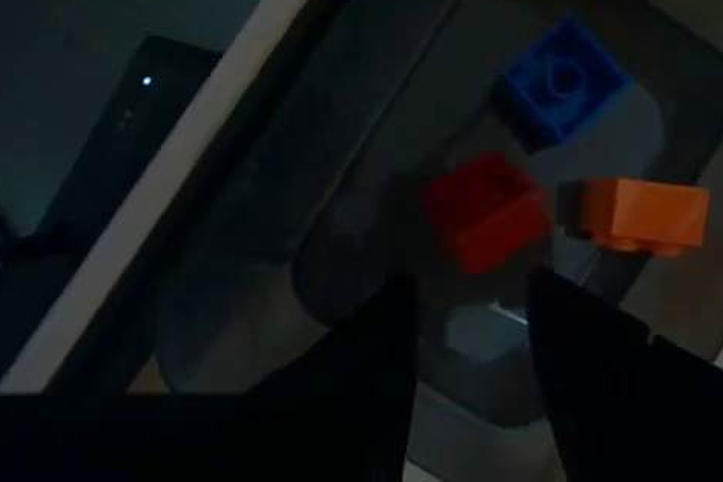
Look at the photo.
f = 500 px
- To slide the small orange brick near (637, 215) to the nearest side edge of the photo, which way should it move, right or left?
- Right
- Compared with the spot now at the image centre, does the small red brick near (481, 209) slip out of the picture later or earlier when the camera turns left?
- Earlier
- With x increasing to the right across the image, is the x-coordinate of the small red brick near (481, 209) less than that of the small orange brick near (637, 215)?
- Yes
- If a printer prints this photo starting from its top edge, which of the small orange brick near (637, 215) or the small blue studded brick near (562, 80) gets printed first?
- The small blue studded brick
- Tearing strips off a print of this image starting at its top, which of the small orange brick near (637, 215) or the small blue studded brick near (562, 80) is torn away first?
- The small blue studded brick
